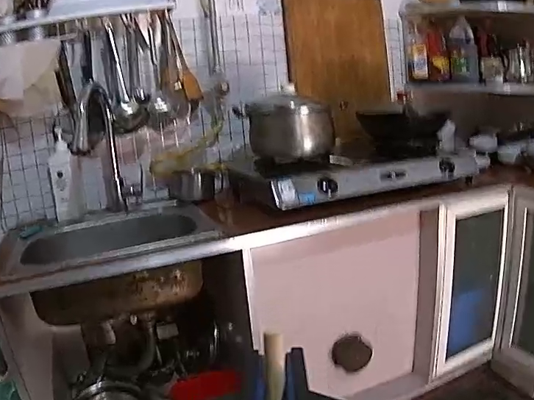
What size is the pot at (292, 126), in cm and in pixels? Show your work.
Physical size ≈ 23.2 cm
Edges: (249, 133), (332, 116)
Apparent size = sqrt((332 - 249)^2 + (133 - 116)^2) = 85 px
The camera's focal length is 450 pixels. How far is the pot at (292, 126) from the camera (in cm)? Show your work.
Depth = focal length * physical size / apparent size = 450 * 23.2 / 85 = 122.8 cm
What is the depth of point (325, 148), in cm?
122.4
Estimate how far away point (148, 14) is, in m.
1.273
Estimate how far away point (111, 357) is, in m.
1.377
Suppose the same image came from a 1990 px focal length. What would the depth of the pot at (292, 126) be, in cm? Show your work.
Depth = focal length * physical size / apparent size = 1990 * 23.2 / 85 = 543.2 cm
